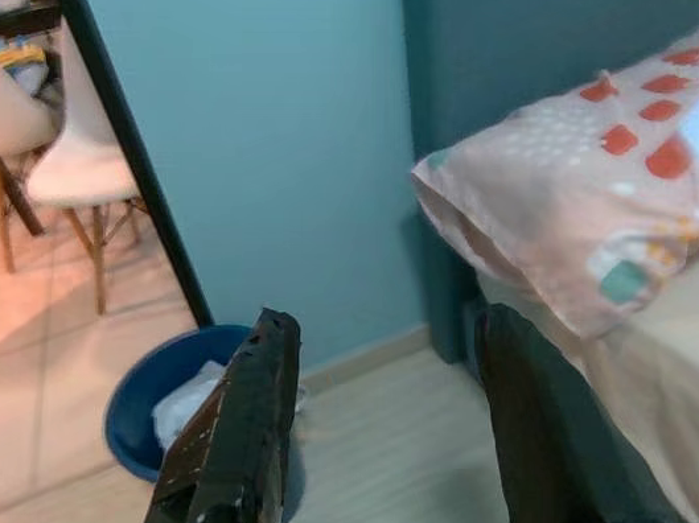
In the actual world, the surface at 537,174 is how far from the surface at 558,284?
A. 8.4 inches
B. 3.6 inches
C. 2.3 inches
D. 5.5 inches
D

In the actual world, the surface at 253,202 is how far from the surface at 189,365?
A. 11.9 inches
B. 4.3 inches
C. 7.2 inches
A

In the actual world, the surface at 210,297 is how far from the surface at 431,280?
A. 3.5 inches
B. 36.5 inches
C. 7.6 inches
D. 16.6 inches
D

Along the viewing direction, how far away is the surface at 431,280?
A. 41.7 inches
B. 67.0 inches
A

